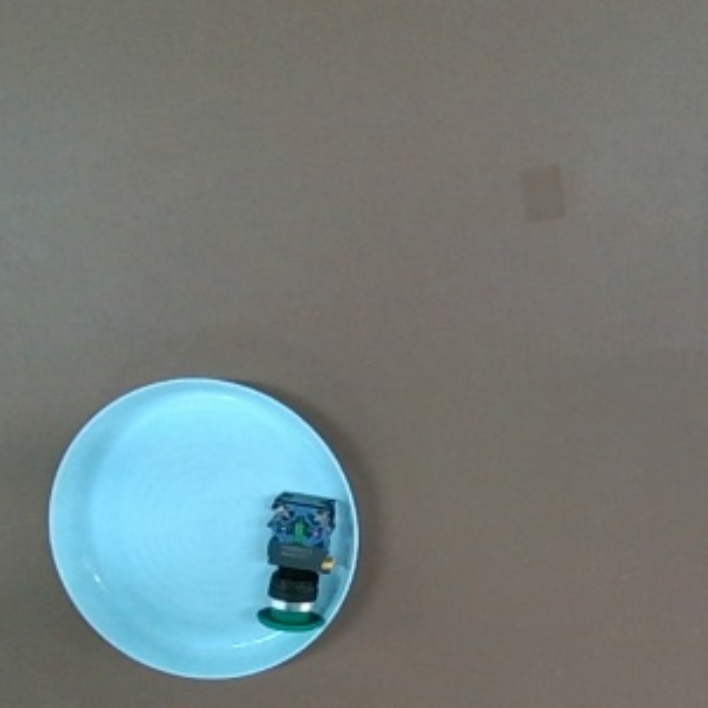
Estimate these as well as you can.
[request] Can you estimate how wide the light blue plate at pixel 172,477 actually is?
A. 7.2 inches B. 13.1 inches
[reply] A
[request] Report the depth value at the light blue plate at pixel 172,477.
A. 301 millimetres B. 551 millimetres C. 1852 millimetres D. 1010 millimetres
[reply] B
